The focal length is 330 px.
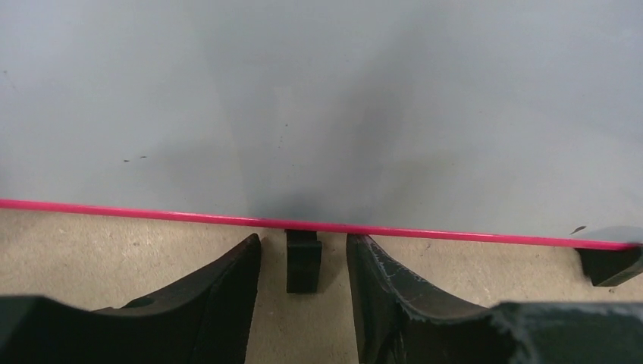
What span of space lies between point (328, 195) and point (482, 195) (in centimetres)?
6.5

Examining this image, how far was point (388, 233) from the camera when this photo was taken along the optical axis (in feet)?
0.473

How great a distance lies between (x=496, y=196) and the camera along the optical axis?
13.7cm

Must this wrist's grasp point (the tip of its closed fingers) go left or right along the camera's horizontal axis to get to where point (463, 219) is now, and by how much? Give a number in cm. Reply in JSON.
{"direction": "right", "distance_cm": 6.8}

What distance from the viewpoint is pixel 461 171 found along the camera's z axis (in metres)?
0.131

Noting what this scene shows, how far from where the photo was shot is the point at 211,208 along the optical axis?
135mm

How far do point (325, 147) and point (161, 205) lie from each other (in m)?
0.072

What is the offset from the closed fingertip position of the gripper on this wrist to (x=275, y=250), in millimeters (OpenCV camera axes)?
(-16, 6, 3)

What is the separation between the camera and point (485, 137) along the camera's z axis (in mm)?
125

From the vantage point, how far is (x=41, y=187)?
0.128 metres

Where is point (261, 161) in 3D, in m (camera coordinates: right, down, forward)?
(-0.025, -0.009, 0.127)

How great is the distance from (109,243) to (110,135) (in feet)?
0.179

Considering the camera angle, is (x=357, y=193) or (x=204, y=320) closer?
(x=204, y=320)

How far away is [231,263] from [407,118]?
0.080 metres

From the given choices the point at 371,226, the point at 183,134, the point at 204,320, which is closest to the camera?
the point at 204,320

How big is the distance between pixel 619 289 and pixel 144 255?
0.234 m

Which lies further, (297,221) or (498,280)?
(498,280)

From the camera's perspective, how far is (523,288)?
160mm

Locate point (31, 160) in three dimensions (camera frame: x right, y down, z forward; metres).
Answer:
(-0.111, -0.009, 0.122)

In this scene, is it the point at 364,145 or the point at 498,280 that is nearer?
the point at 364,145

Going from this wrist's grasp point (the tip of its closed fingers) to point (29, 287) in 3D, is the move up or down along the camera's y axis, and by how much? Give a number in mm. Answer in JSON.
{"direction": "down", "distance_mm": 19}

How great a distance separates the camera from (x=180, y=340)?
0.203 feet

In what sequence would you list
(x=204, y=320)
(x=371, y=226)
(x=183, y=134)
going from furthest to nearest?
(x=371, y=226) > (x=183, y=134) > (x=204, y=320)

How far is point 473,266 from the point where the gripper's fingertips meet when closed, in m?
0.083

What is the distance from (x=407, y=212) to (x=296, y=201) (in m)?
0.048

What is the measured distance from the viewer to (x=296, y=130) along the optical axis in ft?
0.400

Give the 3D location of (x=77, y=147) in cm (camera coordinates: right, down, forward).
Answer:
(-9.2, -1.4, 12.0)
